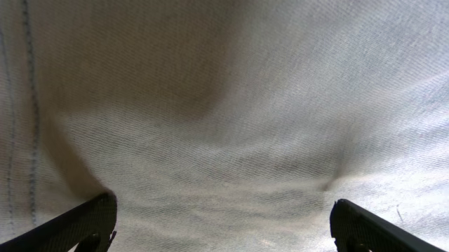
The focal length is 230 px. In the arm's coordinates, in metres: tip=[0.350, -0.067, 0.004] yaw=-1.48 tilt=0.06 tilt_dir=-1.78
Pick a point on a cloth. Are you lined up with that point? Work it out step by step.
Cloth: at (243, 110)
Spot straight below the gripper: (222, 194)
Offset right in the picture ≈ 0.008 m
Offset up in the picture ≈ 0.041 m
Picture right, in the arm's axes = (cos(yaw), sin(yaw)) = (cos(-1.48), sin(-1.48)) = (0.091, -0.996)
Picture up, in the arm's axes = (-sin(yaw), cos(yaw)) = (0.996, 0.091)
Move = offset right * picture right + offset up * picture up = 0.008 * (0.091, -0.996) + 0.041 * (0.996, 0.091) = (0.042, -0.004) m
Goal = tip + move = (0.350, -0.067) + (0.042, -0.004) = (0.392, -0.071) m
Distance to move = sqrt(0.042^2 + (-0.004)^2) = 0.042 m
Lined up (within 0.02 m)? 0.042 >= 0.02, so no
